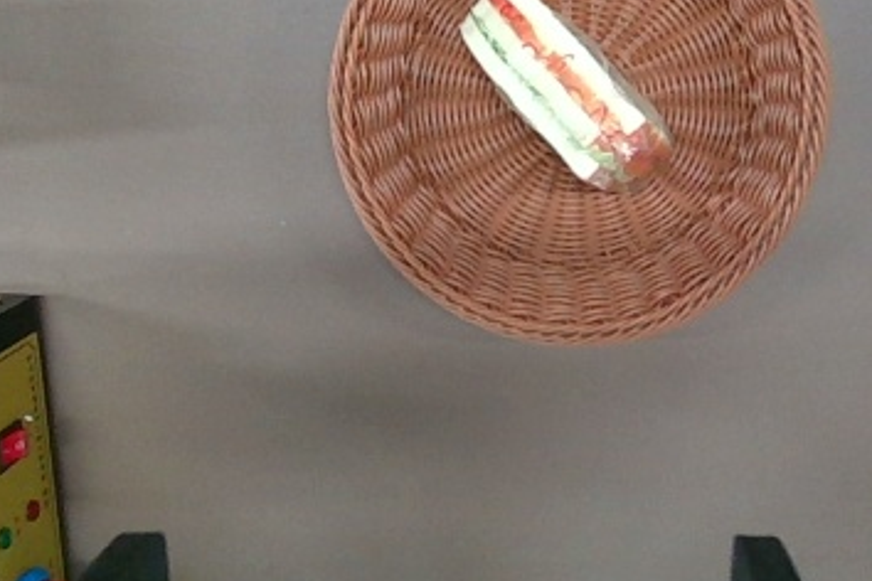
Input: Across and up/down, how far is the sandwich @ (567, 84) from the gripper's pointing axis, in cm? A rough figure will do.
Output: Right by 3 centimetres, up by 8 centimetres
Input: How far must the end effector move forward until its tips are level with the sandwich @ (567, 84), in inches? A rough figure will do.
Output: 14 inches
